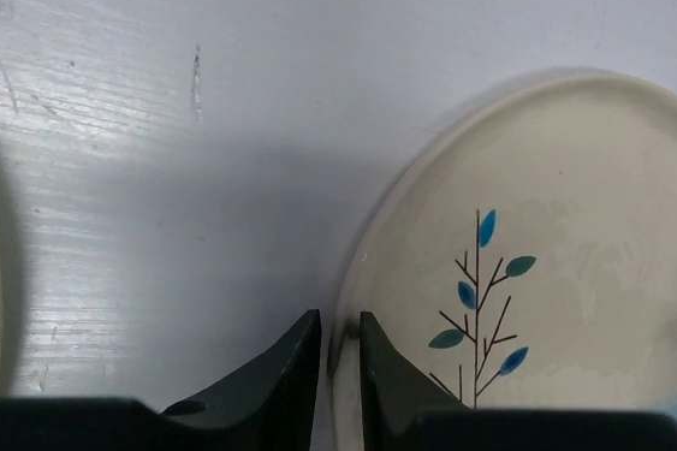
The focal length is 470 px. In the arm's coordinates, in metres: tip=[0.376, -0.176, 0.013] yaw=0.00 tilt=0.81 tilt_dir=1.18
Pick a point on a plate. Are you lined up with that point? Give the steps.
Plate: at (547, 263)
Going straight down, the gripper lands at: (335, 318)
Offset right in the image: about 0.082 m
Offset up in the image: about 0.014 m
Image right, in the arm's axes = (cos(yaw), sin(yaw)) = (cos(0.00), sin(0.00)) = (1.000, 0.000)
Image up, in the arm's axes = (-sin(yaw), cos(yaw)) = (0.000, 1.000)
Move = offset right * image right + offset up * image up = 0.082 * (1.000, 0.000) + 0.014 * (0.000, 1.000) = (0.082, 0.014) m
New position = tip + move = (0.376, -0.176) + (0.082, 0.014) = (0.458, -0.162) m
Distance to move = sqrt(0.082^2 + 0.014^2) = 0.083 m
Lined up (within 0.02 m)? 0.083 >= 0.02, so no
